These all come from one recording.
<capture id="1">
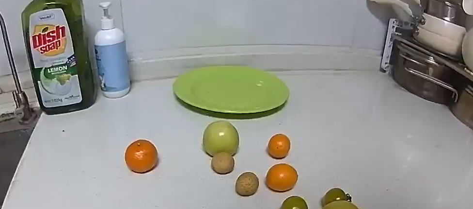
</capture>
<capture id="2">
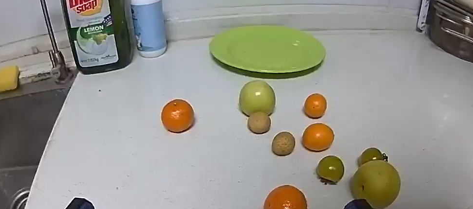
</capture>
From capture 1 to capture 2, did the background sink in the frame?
no

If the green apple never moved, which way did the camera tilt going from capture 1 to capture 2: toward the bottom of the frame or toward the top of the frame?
toward the bottom of the frame

